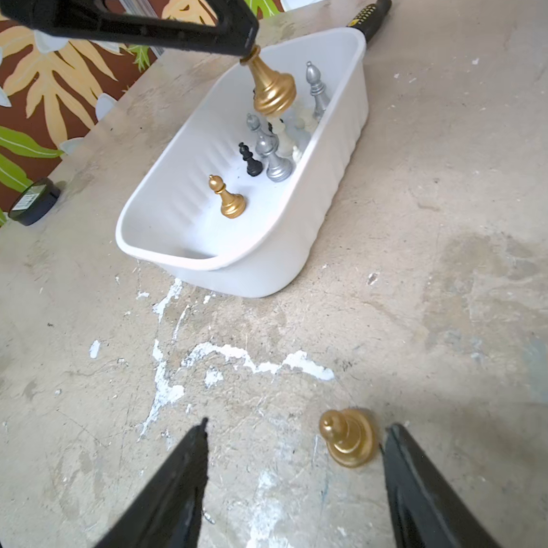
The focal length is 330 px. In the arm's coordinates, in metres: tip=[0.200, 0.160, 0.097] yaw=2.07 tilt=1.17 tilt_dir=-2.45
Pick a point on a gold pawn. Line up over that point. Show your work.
Gold pawn: at (349, 437)
Going straight down, the gripper lands at: (368, 481)
Offset right in the picture: about -0.004 m
Offset up in the picture: about 0.016 m
Picture right, in the arm's axes = (cos(yaw), sin(yaw)) = (cos(2.07), sin(2.07)) = (-0.479, 0.878)
Picture up, in the arm's axes = (-sin(yaw), cos(yaw)) = (-0.878, -0.479)
Move = offset right * picture right + offset up * picture up = -0.004 * (-0.479, 0.878) + 0.016 * (-0.878, -0.479) = (-0.012, -0.011) m
Goal = tip + move = (0.200, 0.160) + (-0.012, -0.011) = (0.188, 0.149) m
Length of the move = sqrt((-0.012)^2 + (-0.011)^2) = 0.016 m
Already lined up (within 0.02 m)? 0.016 < 0.02, so yes
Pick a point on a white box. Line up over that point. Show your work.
White box: at (284, 250)
Going straight down, the gripper lands at: (368, 481)
Offset right in the picture: about -0.032 m
Offset up in the picture: about 0.119 m
Picture right, in the arm's axes = (cos(yaw), sin(yaw)) = (cos(2.07), sin(2.07)) = (-0.479, 0.878)
Picture up, in the arm's axes = (-sin(yaw), cos(yaw)) = (-0.878, -0.479)
Move = offset right * picture right + offset up * picture up = -0.032 * (-0.479, 0.878) + 0.119 * (-0.878, -0.479) = (-0.089, -0.085) m
Goal = tip + move = (0.200, 0.160) + (-0.089, -0.085) = (0.111, 0.075) m
Length of the move = sqrt((-0.089)^2 + (-0.085)^2) = 0.123 m
Already lined up (within 0.02 m)? 0.123 >= 0.02, so no
